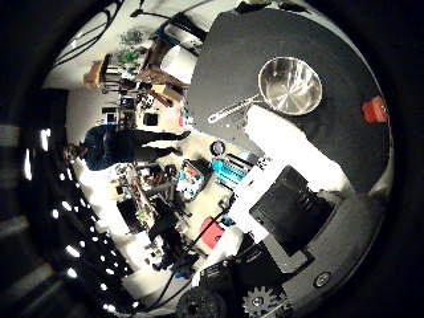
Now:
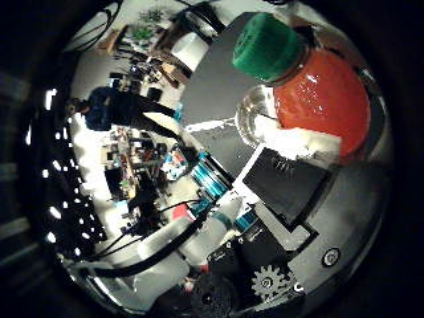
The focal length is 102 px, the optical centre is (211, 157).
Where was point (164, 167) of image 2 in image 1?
[179, 186]
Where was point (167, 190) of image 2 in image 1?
[186, 210]
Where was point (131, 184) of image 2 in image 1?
[148, 212]
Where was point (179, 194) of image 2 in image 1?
[200, 211]
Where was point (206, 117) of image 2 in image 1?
[219, 108]
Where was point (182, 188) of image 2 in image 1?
[202, 205]
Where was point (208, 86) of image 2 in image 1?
[214, 81]
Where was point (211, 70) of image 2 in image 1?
[212, 67]
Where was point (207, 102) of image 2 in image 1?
[218, 96]
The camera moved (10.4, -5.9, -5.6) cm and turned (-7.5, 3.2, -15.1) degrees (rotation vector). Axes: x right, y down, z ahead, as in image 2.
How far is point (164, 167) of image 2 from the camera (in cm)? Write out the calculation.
Same point in image 1: (179, 186)
Lens distortion: small
Without the rotation = (179, 186) rotated by (7.5, -3.2, 15.1) degrees = (169, 163)
Parallax in x = 169 - 164 = 5 px, too small to triangulate
Depth ≈ 157.6 cm
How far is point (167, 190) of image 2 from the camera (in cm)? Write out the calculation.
Same point in image 1: (186, 210)
Lens distortion: too large to triangulate
Depth ≈ 243.5 cm
